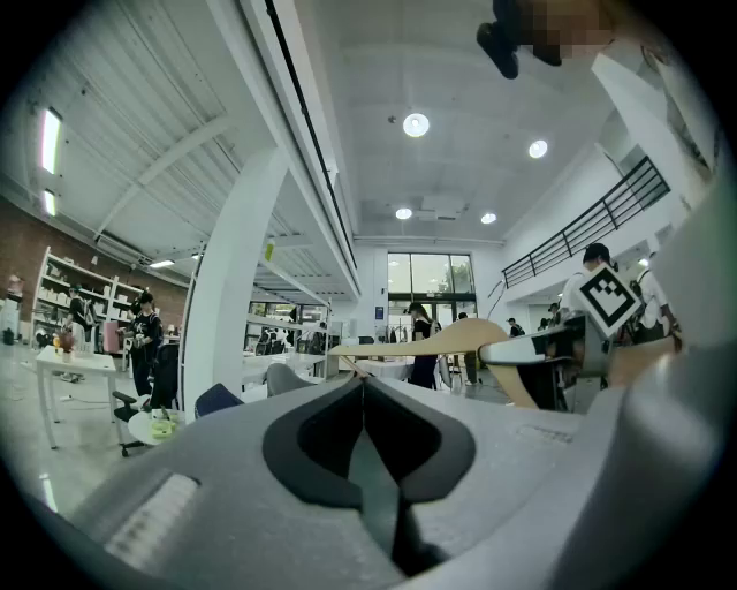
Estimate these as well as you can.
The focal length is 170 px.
<question>Is the separation between the point at (350, 296) and the camera under 10 meters?</question>
<answer>Yes.</answer>
<question>the depth at the point at (378, 275)? (in meters) Reply in plain English.</question>
<answer>Roughly 6.60 meters from the viewpoint.</answer>
<question>In the actual world, the point at (318, 178) is how far from the point at (220, 380)? (in meters) Reply in plain English.</question>
<answer>1.96 meters</answer>
